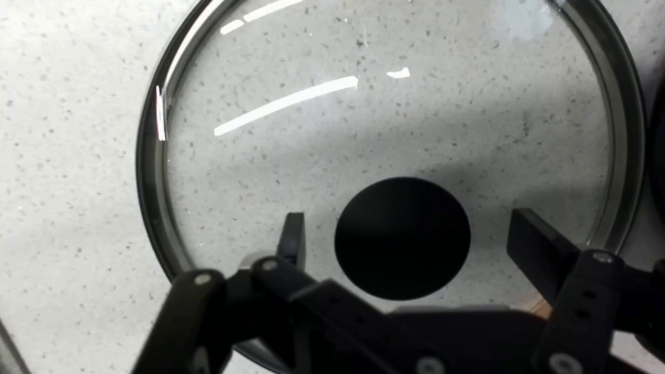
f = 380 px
Depth of the point at 328,134 from the viewer? Tell me briefly.

Depth: 21 centimeters.

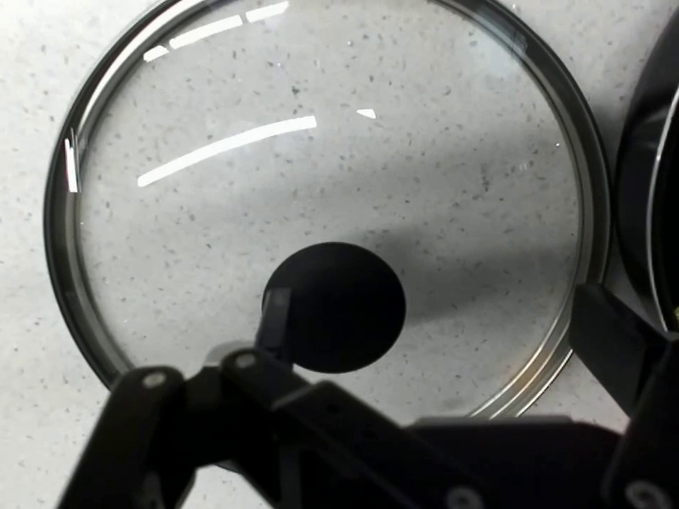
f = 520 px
Depth of the point at 118,150 from the viewer? Tell me briefly.

Depth: 25 centimeters.

